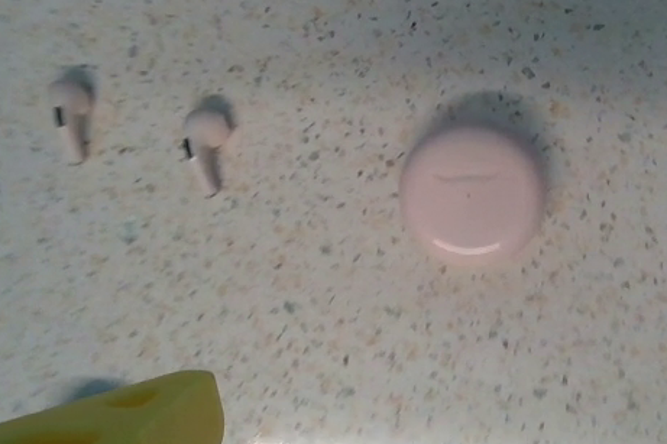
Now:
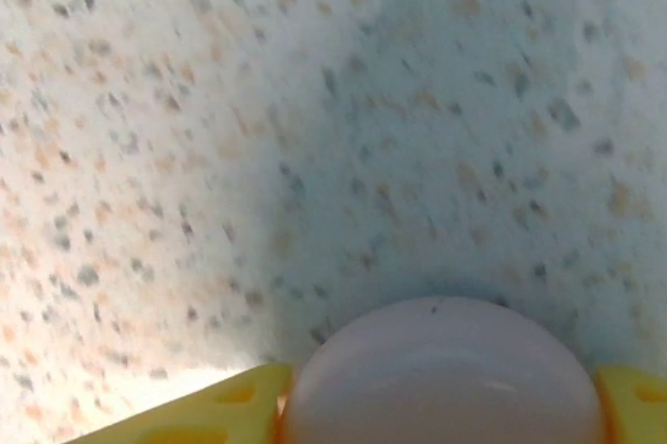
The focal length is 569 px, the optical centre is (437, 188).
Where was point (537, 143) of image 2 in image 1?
[517, 85]
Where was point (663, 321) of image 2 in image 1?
[581, 167]
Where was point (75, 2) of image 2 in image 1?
[327, 35]
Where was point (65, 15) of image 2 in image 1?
[322, 40]
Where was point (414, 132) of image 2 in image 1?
[464, 82]
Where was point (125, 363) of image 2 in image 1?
[325, 200]
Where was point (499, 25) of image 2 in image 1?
[499, 36]
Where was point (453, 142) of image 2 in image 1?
[481, 86]
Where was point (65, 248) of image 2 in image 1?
[306, 142]
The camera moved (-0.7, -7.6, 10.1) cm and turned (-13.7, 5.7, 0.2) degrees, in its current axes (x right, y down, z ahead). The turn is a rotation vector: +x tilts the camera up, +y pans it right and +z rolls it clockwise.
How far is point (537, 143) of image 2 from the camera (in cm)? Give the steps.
Match in image 1: (517, 85)
Lens distortion: small
Without the rotation = (517, 85) rotated by (13.7, -5.7, -0.2) degrees = (463, -63)
Shift in y = -63 − 143 = -206 px
Pixels from centre = -63 − 188 = -251 px
Depth = (focal length × move down − pixels from centre × move ahead) ÷ shift = (569 × (-7.6) − (-251) × 10.1) ÷ (-206) = (-4324.4 − (-2535.1)) ÷ (-206) = -1789.3 ÷ (-206) = 8.7 cm
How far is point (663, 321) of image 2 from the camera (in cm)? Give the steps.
Match in image 1: (581, 167)
Lens distortion: small
Without the rotation = (581, 167) rotated by (13.7, -5.7, -0.2) degrees = (526, 28)
Shift in y = 28 − 321 = -293 px
Pixels from centre = 28 − 188 = -160 px
Depth = (focal length × move down − pixels from centre × move ahead) ÷ shift = (569 × (-7.6) − (-160) × 10.1) ÷ (-293) = (-4324.4 − (-1616)) ÷ (-293) = -2708.4 ÷ (-293) = 9.2 cm
